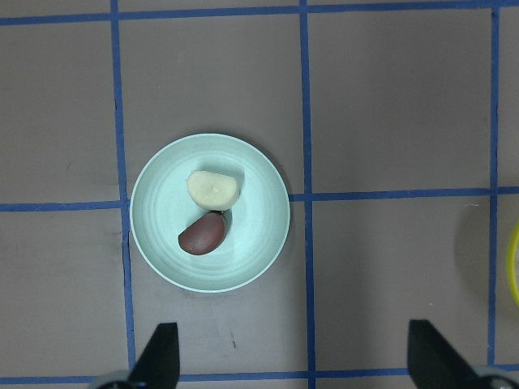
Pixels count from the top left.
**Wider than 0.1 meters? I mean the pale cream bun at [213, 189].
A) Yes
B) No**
B

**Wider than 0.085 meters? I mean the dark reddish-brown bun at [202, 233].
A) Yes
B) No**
B

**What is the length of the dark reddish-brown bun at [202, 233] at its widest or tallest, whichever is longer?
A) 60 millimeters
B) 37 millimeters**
A

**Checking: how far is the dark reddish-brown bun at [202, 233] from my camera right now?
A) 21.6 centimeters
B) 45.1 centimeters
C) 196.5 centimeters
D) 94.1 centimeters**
B

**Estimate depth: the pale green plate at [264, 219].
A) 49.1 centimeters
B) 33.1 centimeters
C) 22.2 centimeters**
A

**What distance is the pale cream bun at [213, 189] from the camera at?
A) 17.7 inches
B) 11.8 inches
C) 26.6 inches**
A

